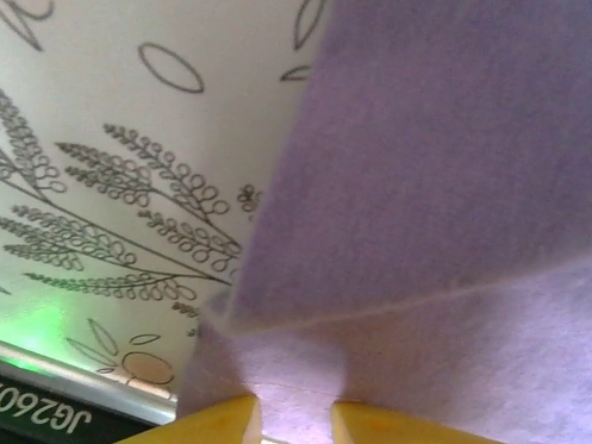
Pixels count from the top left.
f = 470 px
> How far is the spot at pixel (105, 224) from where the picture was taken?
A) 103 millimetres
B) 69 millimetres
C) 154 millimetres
B
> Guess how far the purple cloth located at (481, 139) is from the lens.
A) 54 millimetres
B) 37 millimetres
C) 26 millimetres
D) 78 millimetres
A
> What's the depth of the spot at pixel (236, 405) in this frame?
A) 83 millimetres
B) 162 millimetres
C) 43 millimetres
A
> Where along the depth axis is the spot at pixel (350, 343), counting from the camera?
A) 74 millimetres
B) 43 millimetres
A
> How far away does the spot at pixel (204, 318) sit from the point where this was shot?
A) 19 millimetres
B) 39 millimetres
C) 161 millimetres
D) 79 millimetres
D
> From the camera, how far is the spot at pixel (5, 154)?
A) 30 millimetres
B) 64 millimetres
B
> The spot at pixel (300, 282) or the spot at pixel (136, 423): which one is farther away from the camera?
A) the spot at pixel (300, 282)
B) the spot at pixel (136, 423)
B
